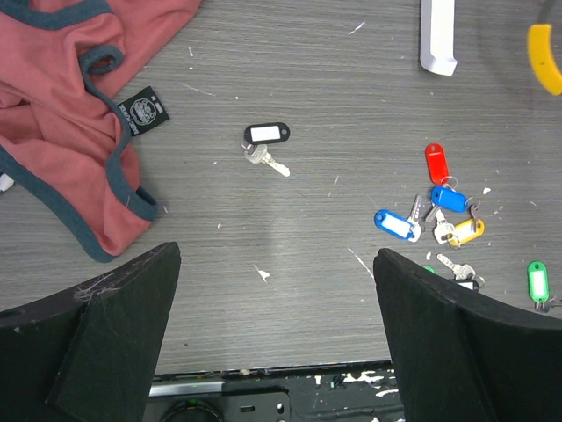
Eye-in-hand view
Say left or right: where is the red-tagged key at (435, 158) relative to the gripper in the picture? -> right
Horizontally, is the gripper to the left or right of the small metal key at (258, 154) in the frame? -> right
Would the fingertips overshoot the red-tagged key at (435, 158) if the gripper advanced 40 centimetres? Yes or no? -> yes
